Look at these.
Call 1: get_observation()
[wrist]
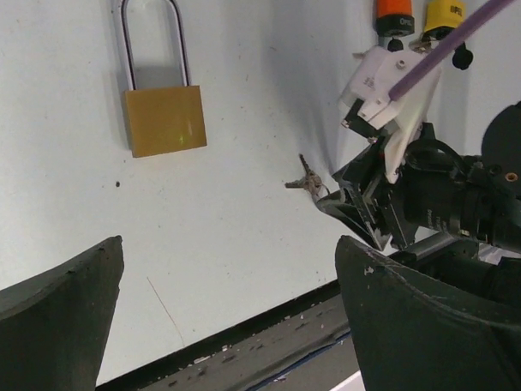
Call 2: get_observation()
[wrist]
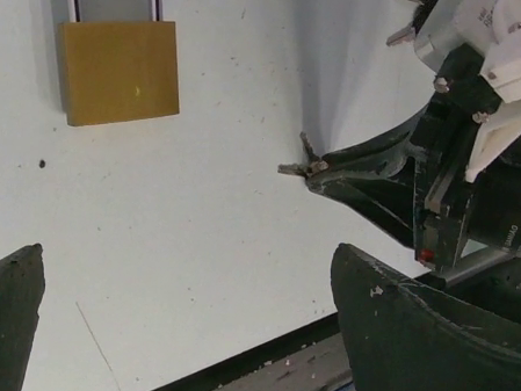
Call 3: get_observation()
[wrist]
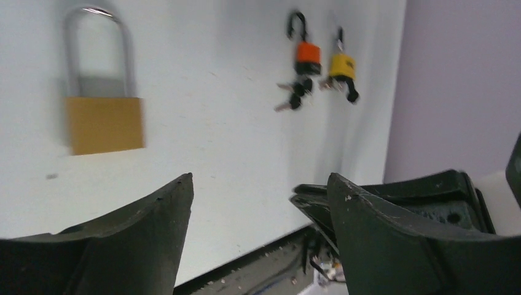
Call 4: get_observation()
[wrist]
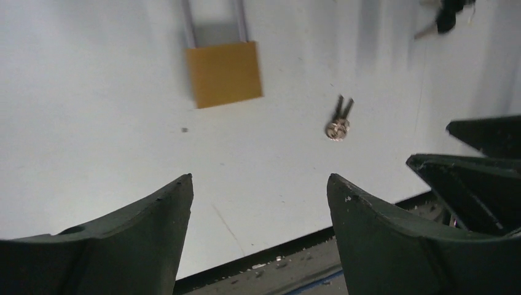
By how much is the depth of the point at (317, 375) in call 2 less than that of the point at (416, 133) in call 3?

0.286m.

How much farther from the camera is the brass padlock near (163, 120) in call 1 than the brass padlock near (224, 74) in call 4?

0.047m.

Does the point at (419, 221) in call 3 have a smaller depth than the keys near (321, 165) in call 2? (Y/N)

Y.

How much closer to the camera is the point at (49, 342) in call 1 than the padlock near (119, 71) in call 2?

0.136m.

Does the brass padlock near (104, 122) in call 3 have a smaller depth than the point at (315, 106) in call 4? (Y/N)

Y.

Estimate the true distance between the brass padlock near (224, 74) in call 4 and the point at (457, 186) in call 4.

Around 0.193m.

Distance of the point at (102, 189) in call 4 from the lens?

Around 0.210m.

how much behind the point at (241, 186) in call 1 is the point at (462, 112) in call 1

Around 0.219m.

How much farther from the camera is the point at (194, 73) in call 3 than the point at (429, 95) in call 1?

0.036m.

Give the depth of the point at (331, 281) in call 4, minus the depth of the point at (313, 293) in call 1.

-0.060m.

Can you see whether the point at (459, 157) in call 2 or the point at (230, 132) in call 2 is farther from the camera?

The point at (230, 132) in call 2.

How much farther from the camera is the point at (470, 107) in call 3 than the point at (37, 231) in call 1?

0.383m.

